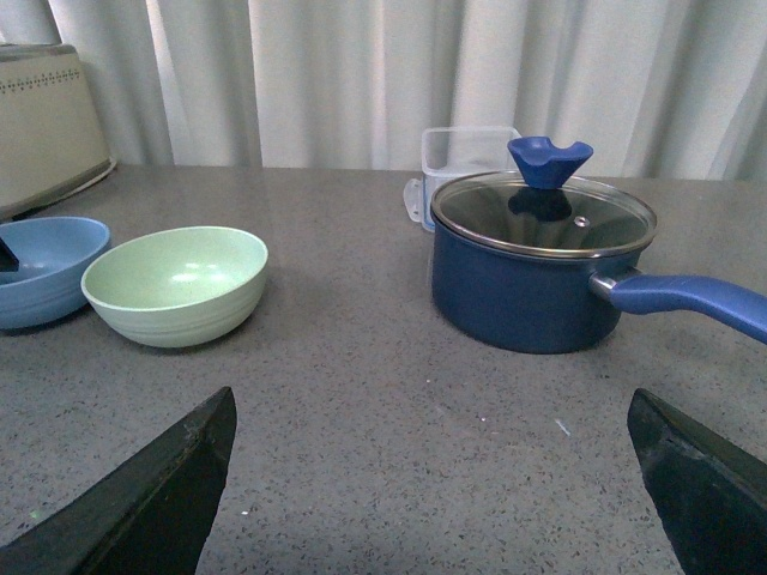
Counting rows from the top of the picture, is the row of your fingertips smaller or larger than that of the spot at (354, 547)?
Smaller
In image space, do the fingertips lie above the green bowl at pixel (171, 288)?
No
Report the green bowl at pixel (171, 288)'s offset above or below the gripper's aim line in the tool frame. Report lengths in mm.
Down: 137 millimeters
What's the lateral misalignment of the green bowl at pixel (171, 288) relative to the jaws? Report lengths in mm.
Left: 197 millimeters
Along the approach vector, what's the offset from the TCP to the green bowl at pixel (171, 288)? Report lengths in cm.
29.0 centimeters
